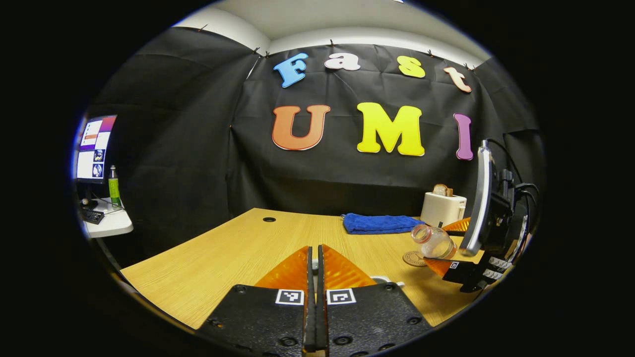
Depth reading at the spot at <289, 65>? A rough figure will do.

783 mm

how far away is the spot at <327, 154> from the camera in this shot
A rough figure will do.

730 mm

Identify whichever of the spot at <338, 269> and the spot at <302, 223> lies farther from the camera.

the spot at <302, 223>

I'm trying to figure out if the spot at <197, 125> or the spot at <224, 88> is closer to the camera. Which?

the spot at <197, 125>

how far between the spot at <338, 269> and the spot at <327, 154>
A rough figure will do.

667 mm

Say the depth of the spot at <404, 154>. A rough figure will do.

654 mm

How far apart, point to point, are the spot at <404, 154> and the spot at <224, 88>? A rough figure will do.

1063 mm

